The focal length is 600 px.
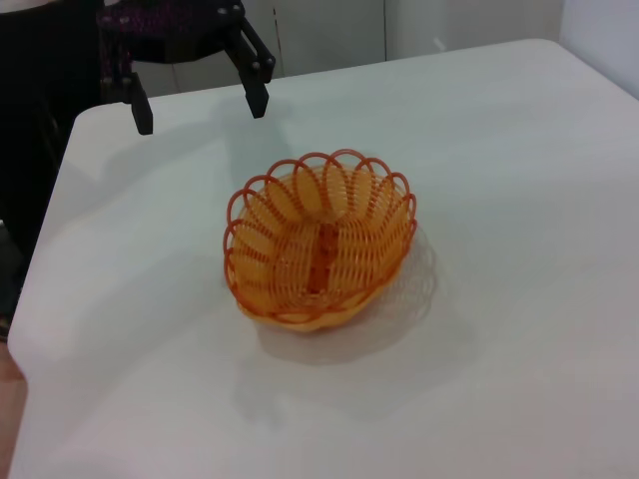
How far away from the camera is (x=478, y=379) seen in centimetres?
37.6

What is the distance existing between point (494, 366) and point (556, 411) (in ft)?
0.14

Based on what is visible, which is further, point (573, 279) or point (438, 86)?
point (438, 86)

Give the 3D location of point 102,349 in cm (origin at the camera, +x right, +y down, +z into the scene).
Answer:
(-15.2, 7.3, 41.3)

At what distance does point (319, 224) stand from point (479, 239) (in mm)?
129

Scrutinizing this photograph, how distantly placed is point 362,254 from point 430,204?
0.10m

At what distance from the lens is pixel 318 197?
0.50 meters

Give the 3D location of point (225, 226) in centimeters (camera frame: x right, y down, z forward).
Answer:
(-8.6, -1.3, 51.5)

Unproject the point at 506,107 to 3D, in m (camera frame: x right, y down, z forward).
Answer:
(0.194, -0.145, 0.656)

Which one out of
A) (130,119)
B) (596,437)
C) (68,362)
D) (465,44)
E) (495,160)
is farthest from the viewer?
(465,44)

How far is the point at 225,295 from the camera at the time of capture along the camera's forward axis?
44.8 cm

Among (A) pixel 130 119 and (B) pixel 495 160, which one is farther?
(A) pixel 130 119

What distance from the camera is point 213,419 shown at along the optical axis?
0.36m

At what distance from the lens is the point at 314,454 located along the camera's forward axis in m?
0.34

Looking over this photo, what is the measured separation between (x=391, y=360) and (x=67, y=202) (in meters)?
0.34

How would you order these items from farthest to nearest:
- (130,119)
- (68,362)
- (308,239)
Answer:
(130,119) > (308,239) > (68,362)

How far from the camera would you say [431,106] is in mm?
670

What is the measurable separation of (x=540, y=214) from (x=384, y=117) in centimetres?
21.9

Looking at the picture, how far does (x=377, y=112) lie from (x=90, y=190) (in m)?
0.31

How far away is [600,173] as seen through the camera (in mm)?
546

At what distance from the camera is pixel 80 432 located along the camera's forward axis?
1.187ft

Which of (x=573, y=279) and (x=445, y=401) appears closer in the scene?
(x=445, y=401)

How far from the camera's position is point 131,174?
23.32 inches
